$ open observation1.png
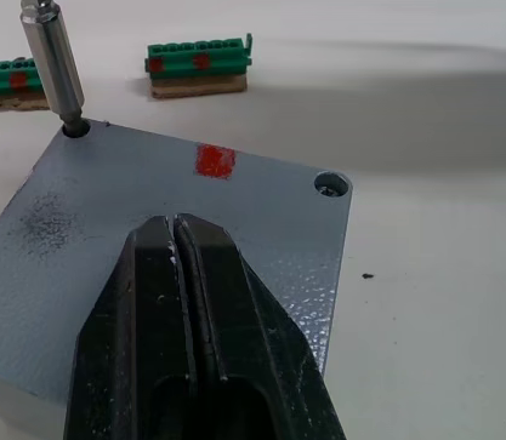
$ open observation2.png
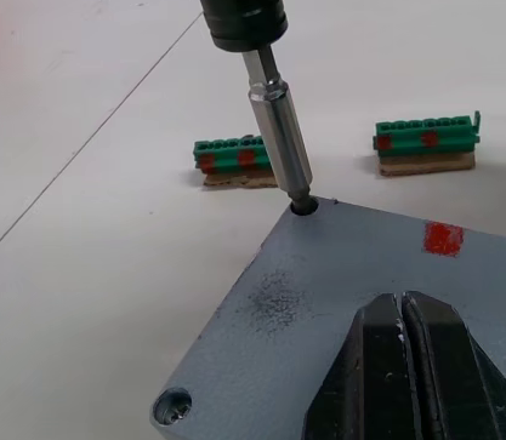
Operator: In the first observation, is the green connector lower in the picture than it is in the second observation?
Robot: No
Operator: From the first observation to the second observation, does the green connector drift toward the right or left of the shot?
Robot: Right
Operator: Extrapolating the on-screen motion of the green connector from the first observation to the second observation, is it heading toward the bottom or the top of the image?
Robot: The bottom
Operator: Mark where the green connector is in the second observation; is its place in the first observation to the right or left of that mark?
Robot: Left
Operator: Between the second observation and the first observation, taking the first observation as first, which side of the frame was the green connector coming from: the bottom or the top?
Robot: The top
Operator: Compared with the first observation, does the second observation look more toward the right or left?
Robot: Left
